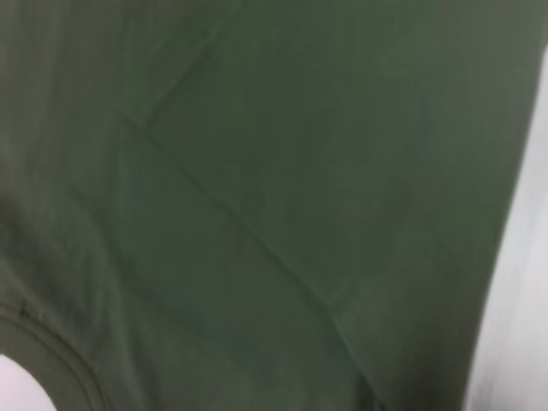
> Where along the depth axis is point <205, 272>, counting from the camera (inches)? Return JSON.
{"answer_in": 9.5}
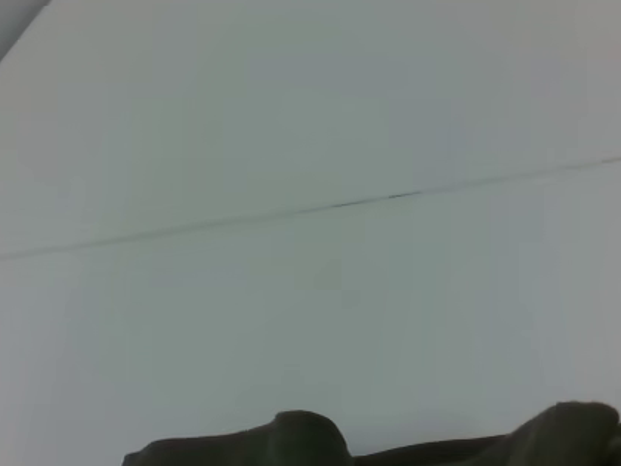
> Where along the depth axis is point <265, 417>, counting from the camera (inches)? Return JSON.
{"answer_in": 14.1}
